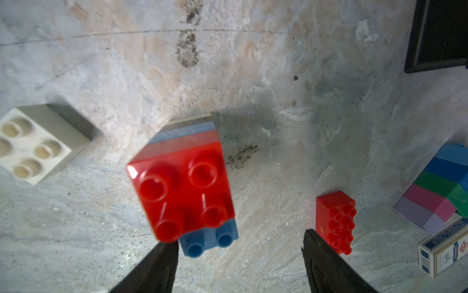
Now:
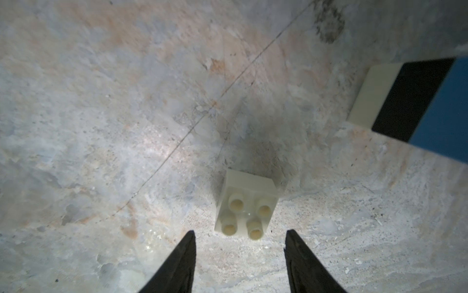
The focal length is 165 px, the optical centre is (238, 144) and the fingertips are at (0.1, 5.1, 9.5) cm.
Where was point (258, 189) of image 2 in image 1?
[57, 136]
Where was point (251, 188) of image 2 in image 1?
[48, 131]
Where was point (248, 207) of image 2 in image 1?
[28, 142]
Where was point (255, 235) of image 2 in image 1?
[21, 173]
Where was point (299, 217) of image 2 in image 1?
[105, 193]
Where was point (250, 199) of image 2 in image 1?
[36, 137]
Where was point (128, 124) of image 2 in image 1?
out of view
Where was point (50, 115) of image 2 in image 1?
out of view
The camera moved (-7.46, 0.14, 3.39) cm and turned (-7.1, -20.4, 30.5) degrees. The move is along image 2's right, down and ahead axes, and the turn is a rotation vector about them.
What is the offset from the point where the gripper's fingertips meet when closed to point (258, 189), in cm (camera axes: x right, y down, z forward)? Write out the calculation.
Same point in image 1: (57, 136)
Lens distortion: small
With the camera's turn undone = (57, 136) rotated by (7.1, 20.4, -30.5) degrees = (163, 178)
Parallax in x = 163 − 258 = -95 px
Pixels from centre = 163 − 238 = -75 px
Depth = (focal length × move right − pixels from centre × move ahead) / parallax = (165 × (-7.46) − (-75) × 3.39) / (-95) = (-1230.9 − (-254.25)) / (-95) = -976.65 / (-95) = 10.3 cm
Right of the camera ≈ 1.3 cm
Down from the camera ≈ 2.6 cm
Offset = (right, down, depth) − fingertips = (1.3, 2.6, 10.3) − (0.1, 5.1, 9.5) = (1.2, -2.5, 0.8) cm
Between the fingers? no
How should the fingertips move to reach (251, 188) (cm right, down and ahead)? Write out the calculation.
Same point in image 1: (48, 131)
Lens distortion: small
With the camera's turn undone = (48, 131) rotated by (7.1, 20.4, -30.5) degrees = (157, 177)
Parallax in x = 157 − 251 = -94 px
Pixels from centre = 157 − 238 = -81 px
Depth = (focal length × move right − pixels from centre × move ahead) / parallax = (165 × (-7.46) − (-81) × 3.39) / (-94) = (-1230.9 − (-274.59)) / (-94) = -956.31 / (-94) = 10.2 cm
Right of the camera = (x − centre x) × depth / focal length = (251 − 238) × 10.2 / 165 = 0.8 cm
Down from the camera = (y − centre y) × depth / focal length = (188 − 144) × 10.2 / 165 = 2.7 cm
Offset = (right, down, depth) − fingertips = (0.8, 2.7, 10.2) − (0.1, 5.1, 9.5) = (0.7, -2.4, 0.7) cm
Between the fingers? no
